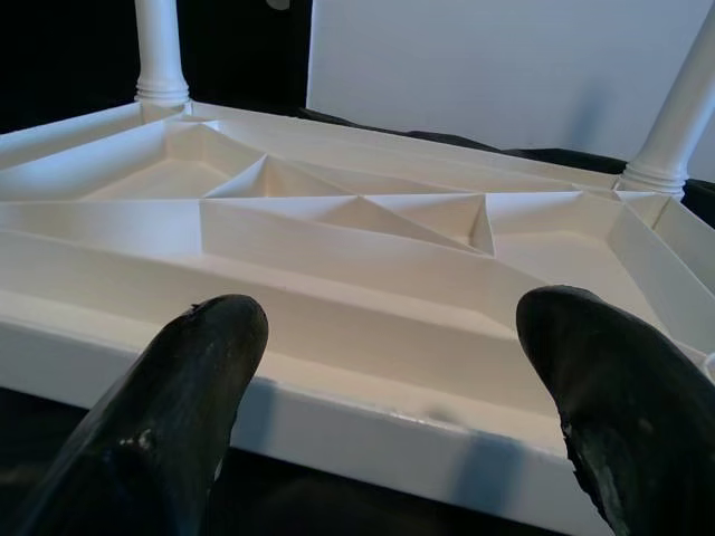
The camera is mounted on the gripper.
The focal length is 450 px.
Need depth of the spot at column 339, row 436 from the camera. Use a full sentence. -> The estimated depth of the spot at column 339, row 436 from the camera is 13.7 centimeters.
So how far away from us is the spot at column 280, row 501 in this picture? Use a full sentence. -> Seen from the camera, the spot at column 280, row 501 lies at a depth of 14.0 centimeters.
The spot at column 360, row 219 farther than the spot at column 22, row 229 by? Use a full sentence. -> Seen from the camera, the spot at column 360, row 219 lies further off than the spot at column 22, row 229 by about 6.0 centimeters.
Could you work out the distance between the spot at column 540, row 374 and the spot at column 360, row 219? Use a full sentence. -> The spot at column 540, row 374 and the spot at column 360, row 219 are 17.9 centimeters apart.
